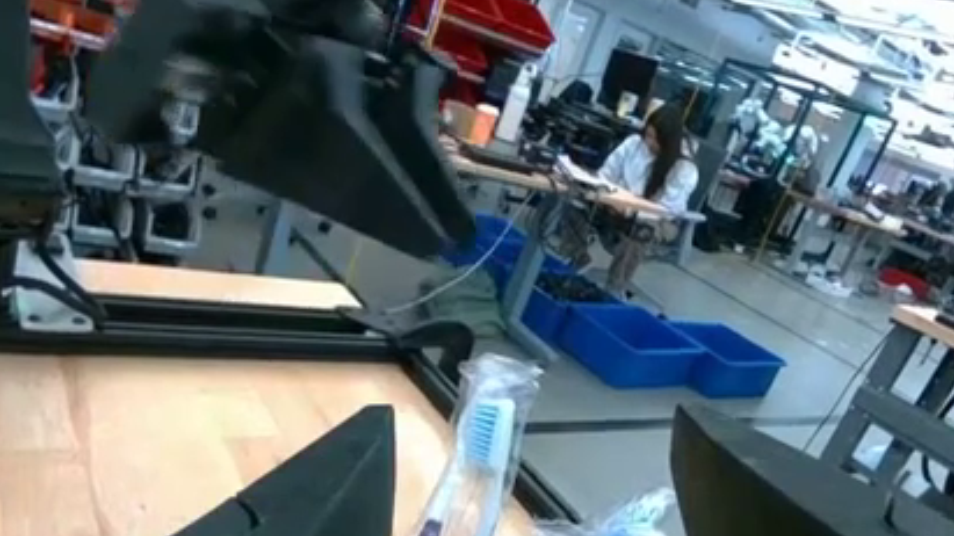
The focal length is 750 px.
Measured only along the gripper's pointing direction, how far away from the fingertips is the wrapped brushes at (481, 511)?
14.9 centimetres
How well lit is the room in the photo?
Brightly lit
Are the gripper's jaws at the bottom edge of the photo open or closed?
The gripper is open, with a wide gap between its jaws.
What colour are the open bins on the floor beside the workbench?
Blue
